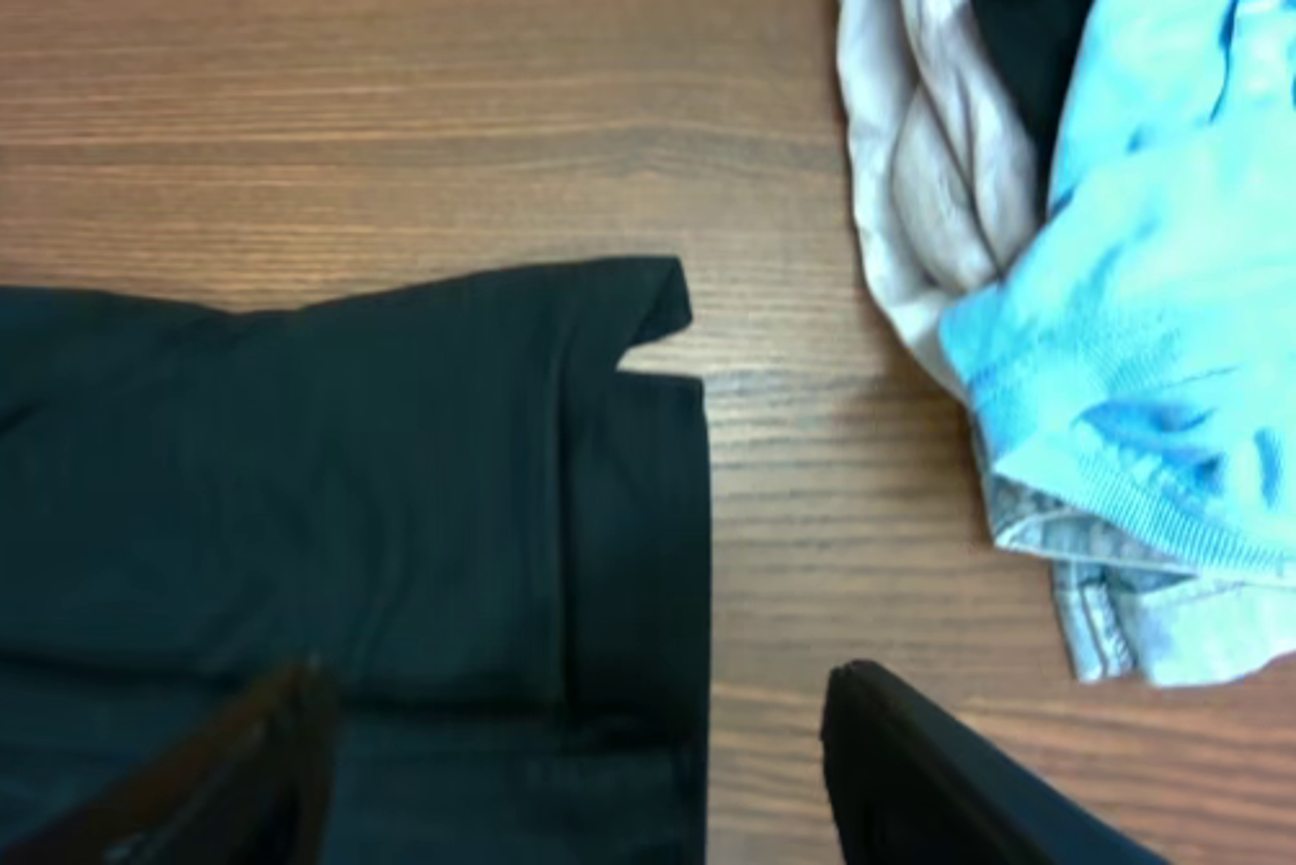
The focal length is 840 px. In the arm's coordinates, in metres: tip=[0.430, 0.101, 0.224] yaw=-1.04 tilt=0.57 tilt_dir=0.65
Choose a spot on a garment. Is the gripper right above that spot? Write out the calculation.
Garment: pixel (1194, 318)
Spot straight below the gripper: (624, 571)
Gap right in the picture ~ 0.134 m
Gap up in the picture ~ 0.066 m
Picture right, in the arm's axes = (cos(yaw), sin(yaw)) = (cos(-1.04), sin(-1.04)) = (0.506, -0.862)
Picture up, in the arm's axes = (-sin(yaw), cos(yaw)) = (0.862, 0.506)
Move = gap right * picture right + gap up * picture up = 0.134 * (0.506, -0.862) + 0.066 * (0.862, 0.506) = (0.125, -0.082) m
New position = tip + move = (0.430, 0.101) + (0.125, -0.082) = (0.555, 0.019) m
Distance to move = sqrt(0.125**2 + (-0.082)**2) = 0.149 m
Lined up (within 0.02 m)? 0.149 >= 0.02, so no
